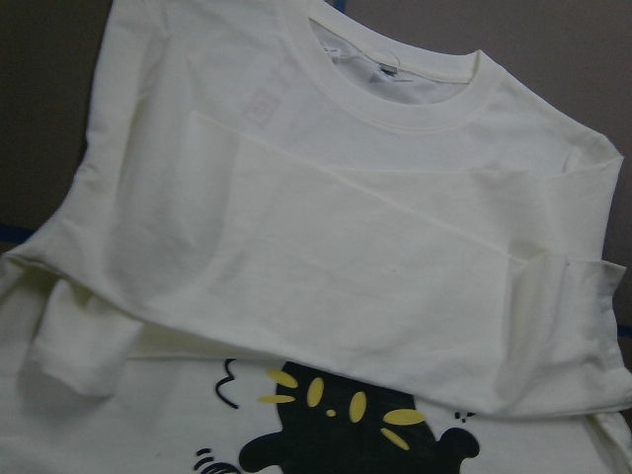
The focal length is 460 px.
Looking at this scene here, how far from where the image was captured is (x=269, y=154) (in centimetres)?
33.3

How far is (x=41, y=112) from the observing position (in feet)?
0.968

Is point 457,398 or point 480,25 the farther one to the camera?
point 480,25

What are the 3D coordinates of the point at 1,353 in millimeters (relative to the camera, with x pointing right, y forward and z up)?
(-177, 256, -64)

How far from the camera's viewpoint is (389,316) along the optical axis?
1.056ft

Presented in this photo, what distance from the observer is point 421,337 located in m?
0.324

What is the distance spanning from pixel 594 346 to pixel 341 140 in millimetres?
263

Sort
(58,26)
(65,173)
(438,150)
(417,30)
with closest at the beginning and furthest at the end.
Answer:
(65,173), (58,26), (438,150), (417,30)

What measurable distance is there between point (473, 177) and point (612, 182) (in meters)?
0.139

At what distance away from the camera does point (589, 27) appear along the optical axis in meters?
0.473

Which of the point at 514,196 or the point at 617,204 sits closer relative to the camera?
the point at 514,196

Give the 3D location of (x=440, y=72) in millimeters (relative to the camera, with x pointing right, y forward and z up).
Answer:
(108, 400, 146)

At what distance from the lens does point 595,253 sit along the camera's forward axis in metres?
0.399

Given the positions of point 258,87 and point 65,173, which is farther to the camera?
point 258,87

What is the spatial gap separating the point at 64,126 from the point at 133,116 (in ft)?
0.142

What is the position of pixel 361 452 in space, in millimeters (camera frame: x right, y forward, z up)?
(29, 297, -138)

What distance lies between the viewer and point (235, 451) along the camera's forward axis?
277 mm

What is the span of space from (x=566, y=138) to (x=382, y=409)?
0.301 meters

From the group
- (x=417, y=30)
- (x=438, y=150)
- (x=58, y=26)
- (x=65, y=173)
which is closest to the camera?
(x=65, y=173)

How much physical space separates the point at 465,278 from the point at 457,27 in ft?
0.770

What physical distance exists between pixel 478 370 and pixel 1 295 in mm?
311

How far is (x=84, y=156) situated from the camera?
11.37 inches

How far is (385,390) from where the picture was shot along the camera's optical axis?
31.3 cm
